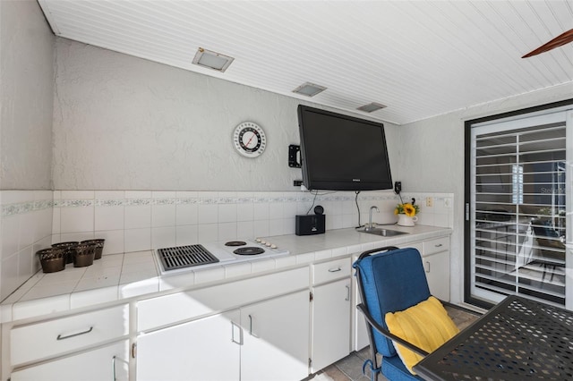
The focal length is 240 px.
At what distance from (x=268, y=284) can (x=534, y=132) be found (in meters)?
2.92

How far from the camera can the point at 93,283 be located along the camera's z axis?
1120mm

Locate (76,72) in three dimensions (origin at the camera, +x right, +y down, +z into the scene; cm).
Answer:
(-137, -77, 160)

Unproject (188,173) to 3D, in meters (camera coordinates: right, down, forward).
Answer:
(-0.79, -0.13, 1.97)

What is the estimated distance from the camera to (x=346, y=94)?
8.18ft

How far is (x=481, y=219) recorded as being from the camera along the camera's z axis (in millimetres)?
2750

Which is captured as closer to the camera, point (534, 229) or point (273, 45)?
point (273, 45)

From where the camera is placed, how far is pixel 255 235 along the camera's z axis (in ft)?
7.37

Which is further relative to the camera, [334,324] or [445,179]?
[445,179]

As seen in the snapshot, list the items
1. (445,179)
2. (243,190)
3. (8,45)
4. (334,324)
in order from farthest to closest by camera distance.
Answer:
(445,179)
(243,190)
(334,324)
(8,45)

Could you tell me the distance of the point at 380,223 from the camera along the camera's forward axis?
10.6 feet

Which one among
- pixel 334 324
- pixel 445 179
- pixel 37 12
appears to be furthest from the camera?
pixel 445 179

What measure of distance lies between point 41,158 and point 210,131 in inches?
41.7

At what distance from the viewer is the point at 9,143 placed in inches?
41.7

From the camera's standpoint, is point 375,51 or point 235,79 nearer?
point 375,51

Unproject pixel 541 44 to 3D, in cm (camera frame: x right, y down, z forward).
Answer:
(169, -97, 162)

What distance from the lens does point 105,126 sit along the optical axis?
1.68 metres

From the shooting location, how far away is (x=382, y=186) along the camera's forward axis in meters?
2.50

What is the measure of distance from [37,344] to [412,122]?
3944 millimetres

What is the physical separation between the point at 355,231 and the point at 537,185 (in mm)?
1750

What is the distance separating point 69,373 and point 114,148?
129cm

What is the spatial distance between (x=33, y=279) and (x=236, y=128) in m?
1.59

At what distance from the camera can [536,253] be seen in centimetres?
236
